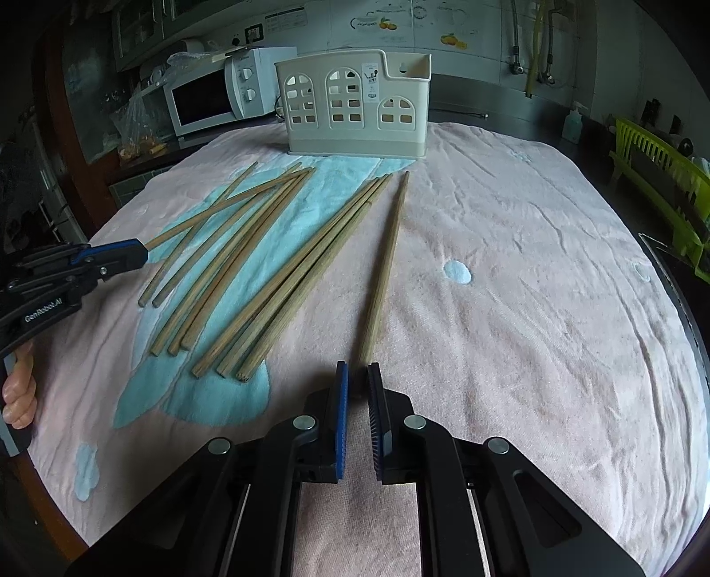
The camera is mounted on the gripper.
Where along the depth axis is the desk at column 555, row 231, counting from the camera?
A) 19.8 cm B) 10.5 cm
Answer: A
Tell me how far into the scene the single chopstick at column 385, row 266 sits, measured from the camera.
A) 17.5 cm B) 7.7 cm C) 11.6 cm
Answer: A
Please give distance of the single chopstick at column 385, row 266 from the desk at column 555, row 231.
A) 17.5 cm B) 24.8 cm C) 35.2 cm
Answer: A
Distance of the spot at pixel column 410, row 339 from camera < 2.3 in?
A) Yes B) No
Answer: B
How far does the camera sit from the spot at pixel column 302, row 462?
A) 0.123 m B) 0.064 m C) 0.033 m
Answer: B
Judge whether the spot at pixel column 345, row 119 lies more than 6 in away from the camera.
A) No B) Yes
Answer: B
